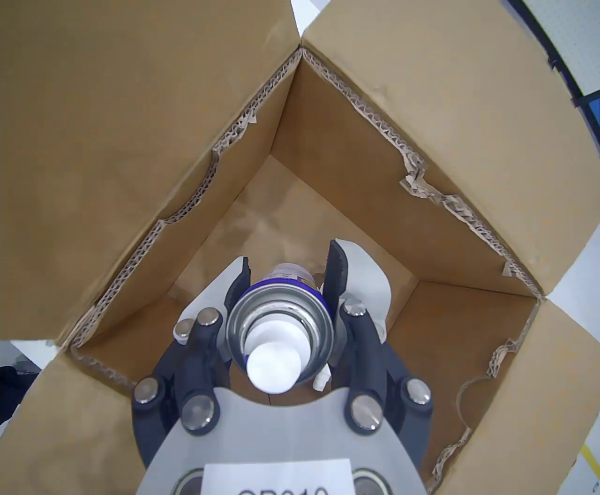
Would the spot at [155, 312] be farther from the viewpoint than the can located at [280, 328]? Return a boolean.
True

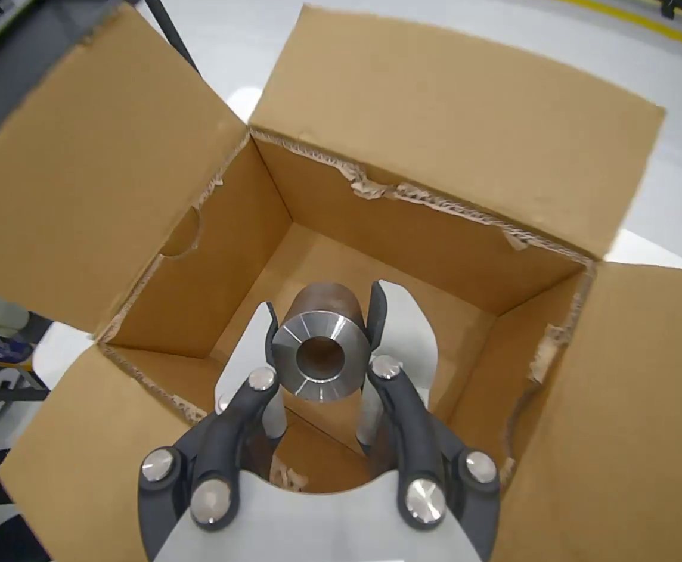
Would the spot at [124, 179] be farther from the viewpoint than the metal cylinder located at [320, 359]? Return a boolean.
True

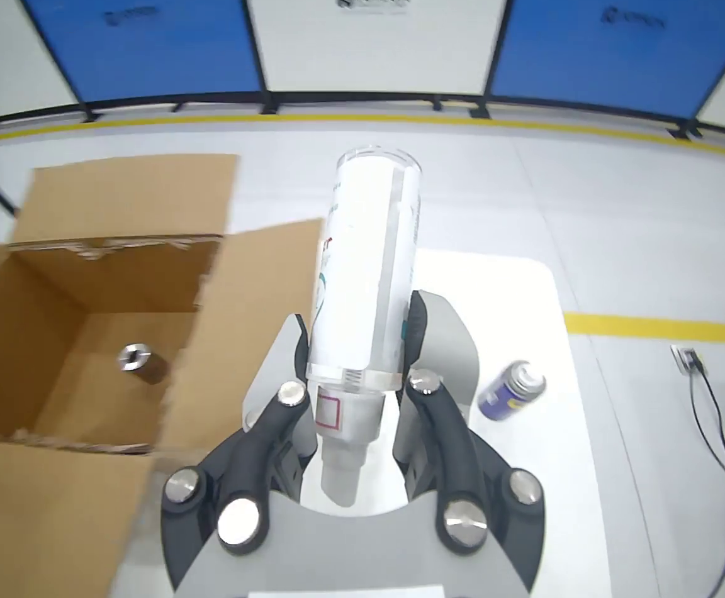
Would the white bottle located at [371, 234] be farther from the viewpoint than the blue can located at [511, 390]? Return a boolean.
False

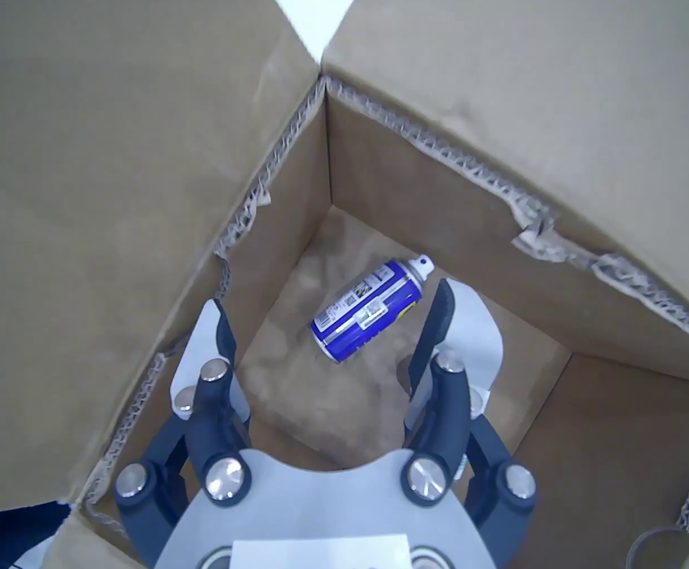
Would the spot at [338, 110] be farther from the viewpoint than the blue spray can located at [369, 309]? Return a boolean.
False

